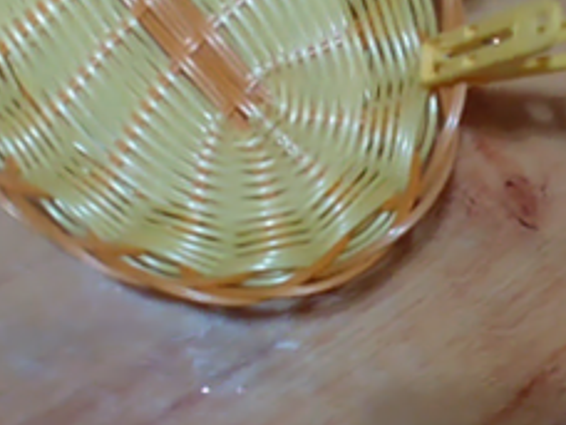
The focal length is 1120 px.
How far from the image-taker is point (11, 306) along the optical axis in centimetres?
34.9

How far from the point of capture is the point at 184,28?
0.348 meters

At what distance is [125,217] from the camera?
0.333 metres

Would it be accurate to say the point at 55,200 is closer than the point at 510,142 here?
Yes

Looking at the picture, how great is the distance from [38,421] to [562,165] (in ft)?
0.596

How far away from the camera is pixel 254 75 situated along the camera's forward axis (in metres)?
0.346

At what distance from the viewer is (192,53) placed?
13.67 inches

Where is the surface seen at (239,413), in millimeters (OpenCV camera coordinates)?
(-13, 63, 346)

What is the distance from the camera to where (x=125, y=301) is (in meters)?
0.349

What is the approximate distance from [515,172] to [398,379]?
7.3cm

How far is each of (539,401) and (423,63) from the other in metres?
0.112

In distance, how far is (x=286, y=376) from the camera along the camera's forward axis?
0.347 metres

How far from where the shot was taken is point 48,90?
0.342 meters

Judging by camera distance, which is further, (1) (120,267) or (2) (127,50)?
(2) (127,50)

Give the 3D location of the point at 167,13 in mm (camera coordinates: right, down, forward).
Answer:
(-35, -60, 348)

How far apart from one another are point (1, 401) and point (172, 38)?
12.4 centimetres

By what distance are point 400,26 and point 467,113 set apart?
1.63 inches

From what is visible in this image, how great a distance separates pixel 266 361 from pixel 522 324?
0.080m

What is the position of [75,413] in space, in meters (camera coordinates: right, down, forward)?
(-0.065, 0.063, 0.346)

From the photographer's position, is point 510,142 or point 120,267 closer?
point 120,267

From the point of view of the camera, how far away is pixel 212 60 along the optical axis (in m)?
0.347
